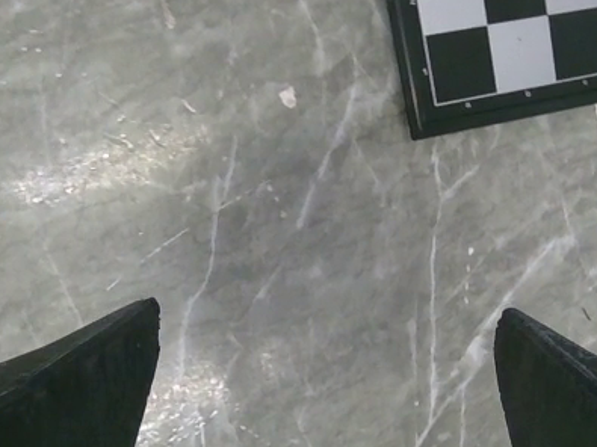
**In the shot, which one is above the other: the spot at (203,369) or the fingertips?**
the fingertips

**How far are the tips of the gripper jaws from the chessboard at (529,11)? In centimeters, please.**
24.1

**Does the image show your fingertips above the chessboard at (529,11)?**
no

